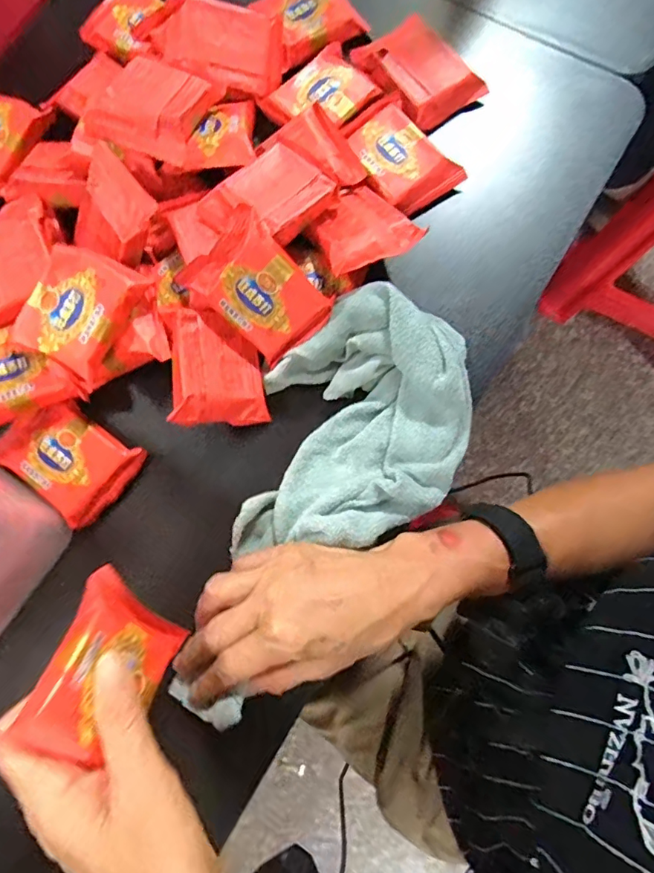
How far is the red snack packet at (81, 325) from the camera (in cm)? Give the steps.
Edge pixels: (108, 258), (51, 359)
Real size ≈ 7.5 cm
Size in the image = sqrt((108 - 51)^2 + (359 - 258)^2) = 116 px
Focal length ≈ 500 px
Distance = focal length * real size / size in the image = 500 * 7.5 / 116 = 32.3 cm
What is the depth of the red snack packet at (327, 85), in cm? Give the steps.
Edge pixels: (277, 124), (352, 64)
Real size ≈ 7.5 cm
Size in the image = sqrt((352 - 277)^2 + (124 - 64)^2) = 96 px
Distance = focal length * real size / size in the image = 500 * 7.5 / 96 = 39.1 cm
